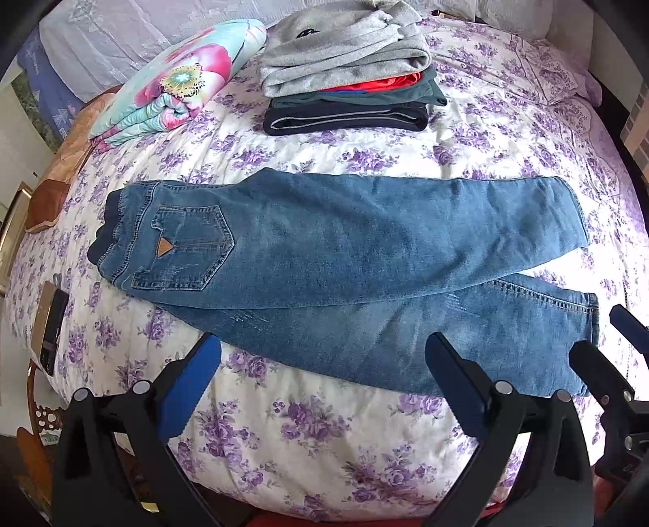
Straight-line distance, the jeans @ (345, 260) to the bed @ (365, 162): 0.138 m.
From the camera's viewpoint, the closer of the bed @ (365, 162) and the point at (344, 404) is the point at (344, 404).
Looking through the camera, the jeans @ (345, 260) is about 0.230 m away.
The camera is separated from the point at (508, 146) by 0.283 m.
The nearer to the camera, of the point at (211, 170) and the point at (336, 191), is the point at (336, 191).
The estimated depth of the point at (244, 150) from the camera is 0.330 m.
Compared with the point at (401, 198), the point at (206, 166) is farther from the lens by 0.086 m.
